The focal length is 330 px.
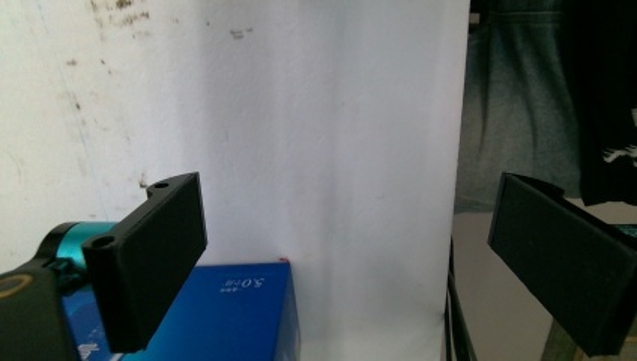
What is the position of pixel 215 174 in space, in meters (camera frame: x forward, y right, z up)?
(0.269, -0.085, 0.004)

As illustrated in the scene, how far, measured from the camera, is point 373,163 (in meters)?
0.264

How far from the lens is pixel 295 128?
256mm

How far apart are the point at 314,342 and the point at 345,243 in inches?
4.58

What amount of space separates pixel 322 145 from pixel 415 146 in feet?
0.242

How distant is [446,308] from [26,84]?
404 millimetres

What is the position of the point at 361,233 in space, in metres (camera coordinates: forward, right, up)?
(0.285, 0.037, -0.046)

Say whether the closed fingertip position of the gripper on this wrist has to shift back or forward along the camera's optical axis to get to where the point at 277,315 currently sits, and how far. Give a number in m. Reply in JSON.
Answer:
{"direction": "forward", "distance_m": 0.119}

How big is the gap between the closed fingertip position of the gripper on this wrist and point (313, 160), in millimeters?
153

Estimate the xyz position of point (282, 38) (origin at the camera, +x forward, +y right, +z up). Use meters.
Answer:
(0.234, -0.026, 0.102)

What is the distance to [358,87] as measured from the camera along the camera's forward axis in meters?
0.245

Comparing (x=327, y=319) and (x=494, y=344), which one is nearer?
(x=327, y=319)

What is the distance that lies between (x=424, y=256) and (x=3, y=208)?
0.372 meters

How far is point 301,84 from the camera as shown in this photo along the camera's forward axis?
0.803 ft

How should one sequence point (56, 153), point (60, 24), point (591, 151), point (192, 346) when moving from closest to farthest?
point (192, 346) → point (60, 24) → point (56, 153) → point (591, 151)

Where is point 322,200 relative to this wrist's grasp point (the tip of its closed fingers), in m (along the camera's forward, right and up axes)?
(0.162, -0.007, -0.010)

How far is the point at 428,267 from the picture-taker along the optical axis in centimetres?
29.6

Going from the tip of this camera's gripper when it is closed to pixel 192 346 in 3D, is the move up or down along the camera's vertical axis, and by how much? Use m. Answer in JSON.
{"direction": "down", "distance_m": 0.099}

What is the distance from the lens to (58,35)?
23.5cm

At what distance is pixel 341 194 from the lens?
274 millimetres

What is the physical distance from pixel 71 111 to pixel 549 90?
1.455ft

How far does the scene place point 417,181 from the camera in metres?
0.268

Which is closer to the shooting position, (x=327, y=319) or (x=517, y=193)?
(x=517, y=193)

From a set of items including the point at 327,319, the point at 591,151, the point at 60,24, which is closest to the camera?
the point at 60,24

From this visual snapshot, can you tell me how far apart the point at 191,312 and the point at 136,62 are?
0.189m

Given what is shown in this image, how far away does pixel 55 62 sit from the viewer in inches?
9.49
